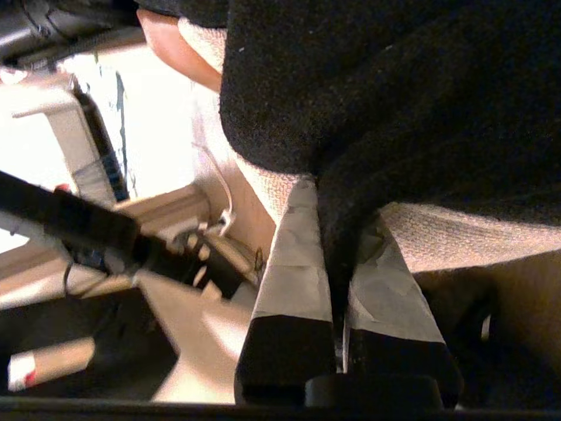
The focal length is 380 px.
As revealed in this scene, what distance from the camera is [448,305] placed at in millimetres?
590

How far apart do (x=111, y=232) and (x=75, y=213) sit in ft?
0.18

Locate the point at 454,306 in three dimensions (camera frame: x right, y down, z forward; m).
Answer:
(0.277, 0.151, 0.585)

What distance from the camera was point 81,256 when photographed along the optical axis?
0.55 m

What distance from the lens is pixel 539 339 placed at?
532 mm

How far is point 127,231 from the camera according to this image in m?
0.57

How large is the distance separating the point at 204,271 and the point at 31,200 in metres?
0.26

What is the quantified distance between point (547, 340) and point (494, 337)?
0.07 m

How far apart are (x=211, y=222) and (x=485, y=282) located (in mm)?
1356

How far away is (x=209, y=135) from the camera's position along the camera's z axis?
4.790 ft

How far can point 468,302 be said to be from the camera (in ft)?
1.89

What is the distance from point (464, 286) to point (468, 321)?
0.06 metres

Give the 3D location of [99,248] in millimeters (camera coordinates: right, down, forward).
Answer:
(-257, 54, 544)

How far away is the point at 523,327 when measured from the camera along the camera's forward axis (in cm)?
54.9

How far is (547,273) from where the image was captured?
0.51 metres

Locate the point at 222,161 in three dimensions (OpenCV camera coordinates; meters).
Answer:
(-0.220, -0.187, 1.454)

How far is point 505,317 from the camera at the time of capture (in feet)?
1.87

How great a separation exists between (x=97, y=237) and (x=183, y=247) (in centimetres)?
13.8
